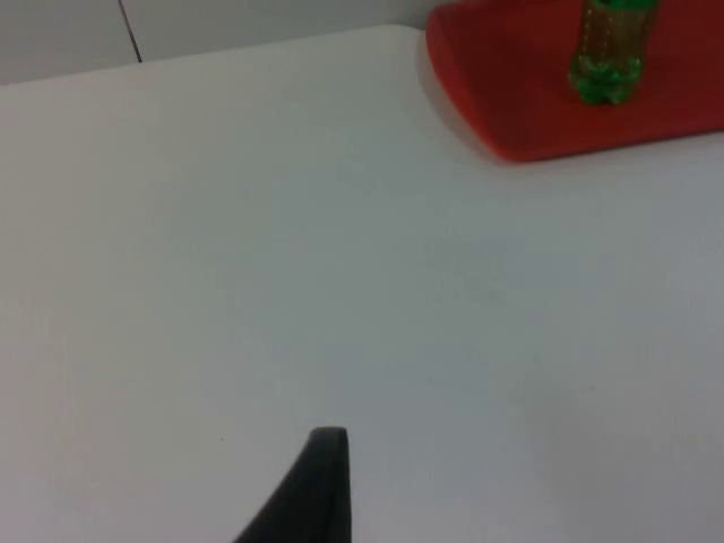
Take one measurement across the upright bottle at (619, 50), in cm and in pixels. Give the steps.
Actual size ≈ 5.8 cm
Endpoints: (578, 42), (643, 56)
Size in pixels = sqrt((643 - 578)^2 + (56 - 42)^2) = 66 px
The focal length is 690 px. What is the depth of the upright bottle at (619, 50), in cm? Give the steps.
Depth = focal length * actual size / size in pixels = 690 * 5.8 / 66 = 60.6 cm
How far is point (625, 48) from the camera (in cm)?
59.6
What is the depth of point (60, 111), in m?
0.680
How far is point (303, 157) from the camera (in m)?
0.621
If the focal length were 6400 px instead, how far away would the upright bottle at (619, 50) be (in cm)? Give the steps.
Depth = focal length * actual size / size in pixels = 6400 * 5.8 / 66 = 562.4 cm
